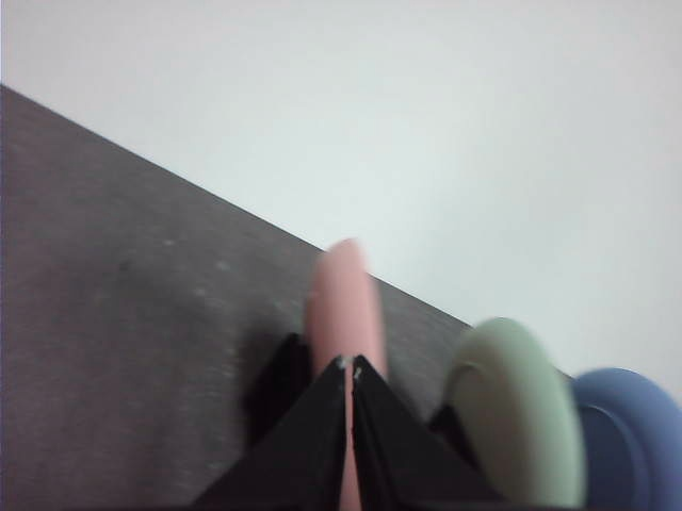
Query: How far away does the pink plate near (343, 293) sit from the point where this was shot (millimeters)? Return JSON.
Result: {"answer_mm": 293}
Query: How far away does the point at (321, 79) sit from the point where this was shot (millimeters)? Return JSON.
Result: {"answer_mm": 665}
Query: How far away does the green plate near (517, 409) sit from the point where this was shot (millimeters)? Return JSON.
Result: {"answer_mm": 338}
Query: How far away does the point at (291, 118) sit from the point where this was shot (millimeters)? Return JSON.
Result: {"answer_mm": 686}
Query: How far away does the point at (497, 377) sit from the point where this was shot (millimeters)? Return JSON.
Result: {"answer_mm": 364}
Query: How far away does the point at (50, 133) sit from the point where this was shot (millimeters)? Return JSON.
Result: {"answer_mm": 592}
